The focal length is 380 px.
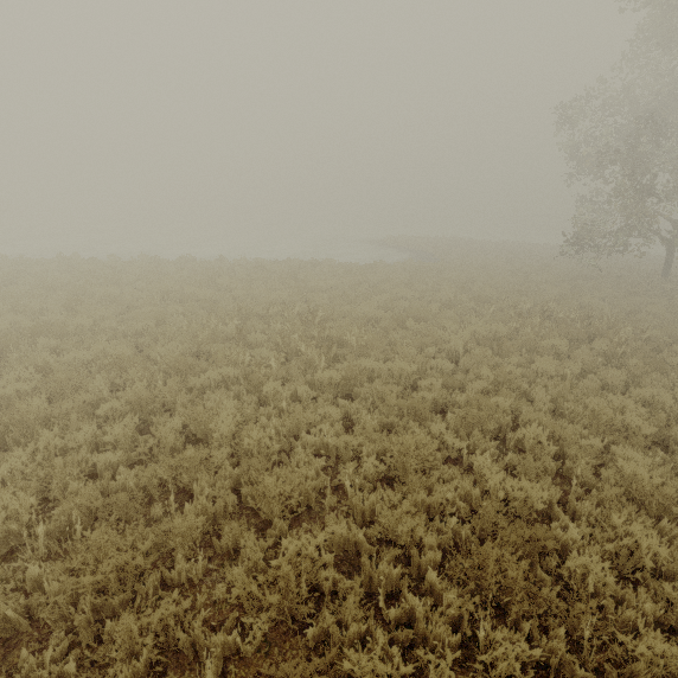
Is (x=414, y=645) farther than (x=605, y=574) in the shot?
No

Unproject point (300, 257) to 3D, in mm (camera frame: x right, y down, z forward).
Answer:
(-2637, -5621, 26364)

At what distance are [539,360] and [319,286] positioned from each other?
29.8 ft

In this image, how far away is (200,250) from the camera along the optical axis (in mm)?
27544

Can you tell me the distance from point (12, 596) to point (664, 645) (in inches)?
237

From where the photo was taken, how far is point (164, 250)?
26.6 m

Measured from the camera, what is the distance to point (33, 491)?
16.0 feet

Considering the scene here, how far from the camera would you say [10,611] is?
3.53m

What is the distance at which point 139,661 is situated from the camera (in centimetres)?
325

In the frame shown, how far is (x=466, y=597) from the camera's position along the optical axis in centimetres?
371

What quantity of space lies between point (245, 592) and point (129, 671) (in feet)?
3.32

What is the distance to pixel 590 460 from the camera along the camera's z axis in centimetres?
610

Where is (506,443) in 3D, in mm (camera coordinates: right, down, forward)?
(3034, 1892, 6754)

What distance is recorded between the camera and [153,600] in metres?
3.87

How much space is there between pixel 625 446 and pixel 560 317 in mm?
7901

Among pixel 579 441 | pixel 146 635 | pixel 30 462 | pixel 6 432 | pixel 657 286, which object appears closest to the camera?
pixel 146 635

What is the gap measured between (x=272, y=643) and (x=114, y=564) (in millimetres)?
1710

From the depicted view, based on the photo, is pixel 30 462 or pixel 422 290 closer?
pixel 30 462

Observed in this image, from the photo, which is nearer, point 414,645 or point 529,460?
point 414,645

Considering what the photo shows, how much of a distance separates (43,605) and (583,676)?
516cm

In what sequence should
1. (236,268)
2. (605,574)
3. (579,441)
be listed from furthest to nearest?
(236,268), (579,441), (605,574)
